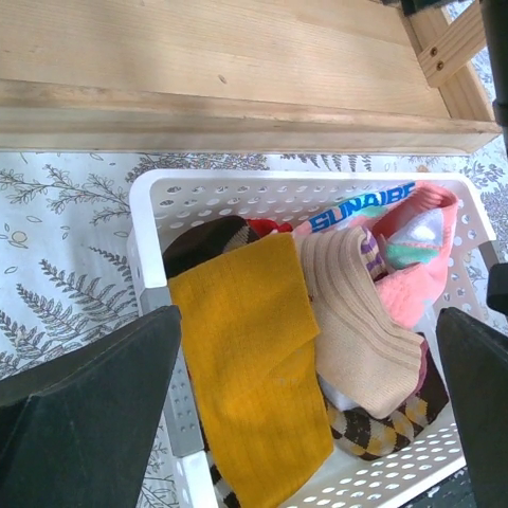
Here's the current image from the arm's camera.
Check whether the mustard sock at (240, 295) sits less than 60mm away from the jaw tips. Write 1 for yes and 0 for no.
0
